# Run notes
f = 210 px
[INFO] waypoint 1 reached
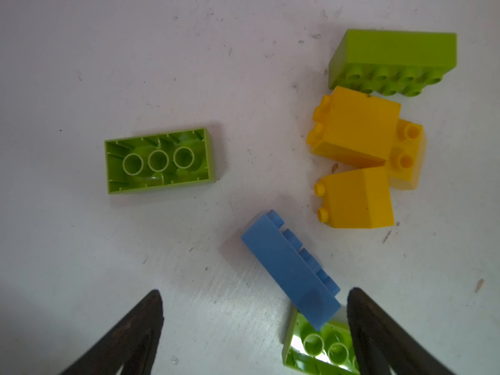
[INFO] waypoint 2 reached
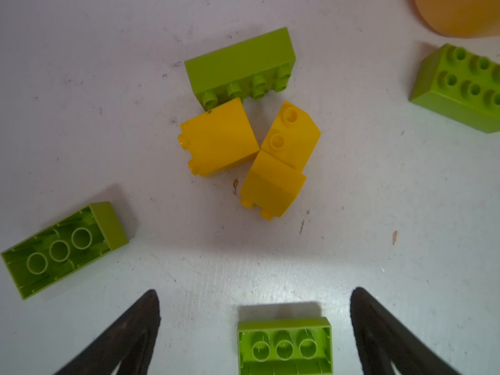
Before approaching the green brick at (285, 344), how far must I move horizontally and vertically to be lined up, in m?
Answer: Before approaching the green brick at (285, 344), the arm must first move 0.024 metres right and 0.073 metres down.
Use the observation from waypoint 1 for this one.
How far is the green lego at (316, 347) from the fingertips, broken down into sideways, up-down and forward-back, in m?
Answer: The displacement from the fingertips to the green lego at (316, 347) in the end-effector frame is 0.042 metres right, 0.060 metres down and 0.014 metres forward.
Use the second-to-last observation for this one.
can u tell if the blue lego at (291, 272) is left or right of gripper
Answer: In the photo, the blue lego at (291, 272) is found to the right of the gripper.
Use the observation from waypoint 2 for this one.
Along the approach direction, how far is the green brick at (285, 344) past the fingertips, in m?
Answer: For the fingertips to be even with the green brick at (285, 344), the arm must advance 0.023 metres.
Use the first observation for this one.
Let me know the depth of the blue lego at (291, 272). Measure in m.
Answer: By my estimate, the blue lego at (291, 272) is 0.118 metres from the camera.
